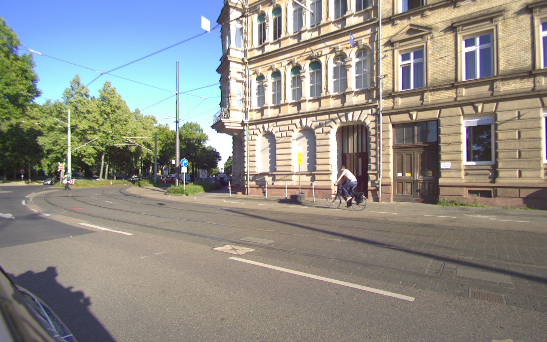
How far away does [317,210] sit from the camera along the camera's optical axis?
1056 centimetres

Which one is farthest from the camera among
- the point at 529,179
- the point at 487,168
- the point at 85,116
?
the point at 85,116

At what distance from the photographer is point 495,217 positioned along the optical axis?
340 inches

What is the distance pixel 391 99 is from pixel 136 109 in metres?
71.7

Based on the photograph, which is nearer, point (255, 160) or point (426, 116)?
point (426, 116)

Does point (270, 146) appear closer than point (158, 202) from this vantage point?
No

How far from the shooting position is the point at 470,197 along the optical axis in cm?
1232

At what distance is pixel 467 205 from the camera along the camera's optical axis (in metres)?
11.5

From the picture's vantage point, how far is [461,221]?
8044 mm

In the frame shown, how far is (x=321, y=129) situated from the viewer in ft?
54.3

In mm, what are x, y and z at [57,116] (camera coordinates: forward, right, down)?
(45820, -34209, -8382)

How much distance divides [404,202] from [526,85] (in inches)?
254

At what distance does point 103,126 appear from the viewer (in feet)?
155

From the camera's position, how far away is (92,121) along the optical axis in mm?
44109

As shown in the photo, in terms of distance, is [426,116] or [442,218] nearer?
[442,218]

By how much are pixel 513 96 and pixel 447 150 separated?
3079mm

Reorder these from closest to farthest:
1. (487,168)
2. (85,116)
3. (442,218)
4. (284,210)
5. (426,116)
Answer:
(442,218) < (284,210) < (487,168) < (426,116) < (85,116)

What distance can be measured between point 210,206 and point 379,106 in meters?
9.65

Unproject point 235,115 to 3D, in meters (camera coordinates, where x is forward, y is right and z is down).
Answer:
(19.62, -2.33, -3.64)

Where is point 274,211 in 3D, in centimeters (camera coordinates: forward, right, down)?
(1033, 18, 145)

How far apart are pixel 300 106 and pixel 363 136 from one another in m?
4.12

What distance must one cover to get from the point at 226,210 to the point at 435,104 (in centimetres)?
1061

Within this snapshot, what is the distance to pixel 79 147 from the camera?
4188 cm
